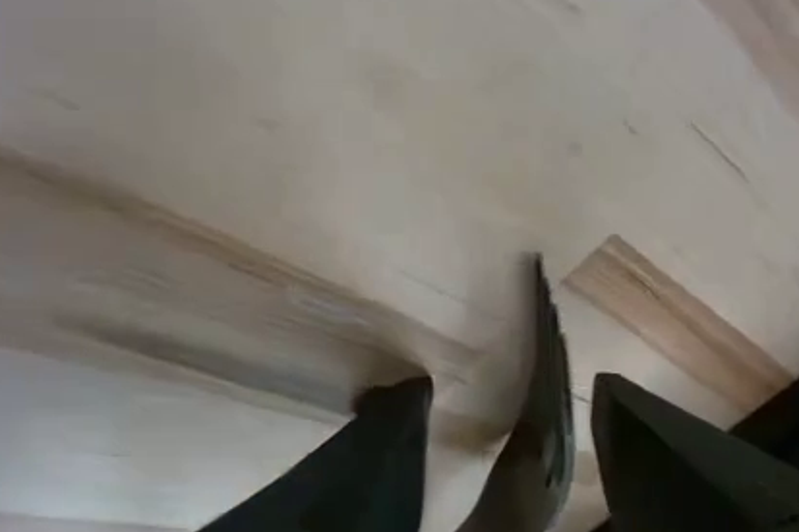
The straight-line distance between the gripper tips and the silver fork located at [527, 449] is 0.008 m.
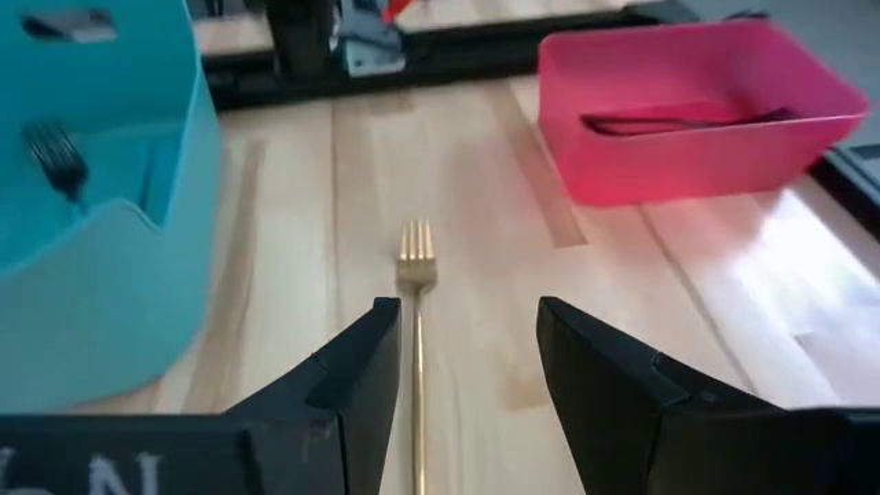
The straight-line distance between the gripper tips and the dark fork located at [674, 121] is 0.346 m.
